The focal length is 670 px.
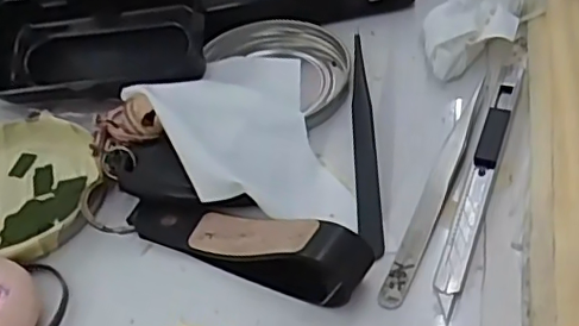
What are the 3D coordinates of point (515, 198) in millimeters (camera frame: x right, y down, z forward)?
(94, 14, 272)

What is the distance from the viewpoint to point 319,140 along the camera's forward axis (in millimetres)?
307

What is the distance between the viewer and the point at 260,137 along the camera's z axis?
0.301 m

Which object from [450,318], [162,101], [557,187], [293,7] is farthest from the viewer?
[293,7]

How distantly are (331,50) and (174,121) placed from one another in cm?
10.1

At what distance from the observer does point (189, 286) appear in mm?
268

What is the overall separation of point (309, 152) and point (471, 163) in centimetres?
7.2

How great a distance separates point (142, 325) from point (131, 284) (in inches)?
0.78

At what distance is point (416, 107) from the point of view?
325 mm

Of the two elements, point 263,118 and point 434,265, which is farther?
point 263,118

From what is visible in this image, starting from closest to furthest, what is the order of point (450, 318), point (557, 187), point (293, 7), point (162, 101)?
point (450, 318) < point (557, 187) < point (162, 101) < point (293, 7)

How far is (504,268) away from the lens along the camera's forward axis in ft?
0.827

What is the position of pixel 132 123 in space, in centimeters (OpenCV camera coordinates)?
(-6.6, -1.7, 29.7)

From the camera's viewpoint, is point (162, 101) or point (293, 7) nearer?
point (162, 101)

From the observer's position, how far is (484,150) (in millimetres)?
286

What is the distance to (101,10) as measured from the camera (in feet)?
1.161

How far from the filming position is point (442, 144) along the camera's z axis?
0.295 metres

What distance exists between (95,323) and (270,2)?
0.182 meters

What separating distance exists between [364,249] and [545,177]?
0.088 meters

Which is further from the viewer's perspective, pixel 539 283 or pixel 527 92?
pixel 527 92

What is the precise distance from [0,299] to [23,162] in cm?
9.5

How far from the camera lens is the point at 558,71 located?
0.319 m

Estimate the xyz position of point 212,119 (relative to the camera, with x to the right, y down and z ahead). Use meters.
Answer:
(-0.033, -0.019, 0.304)
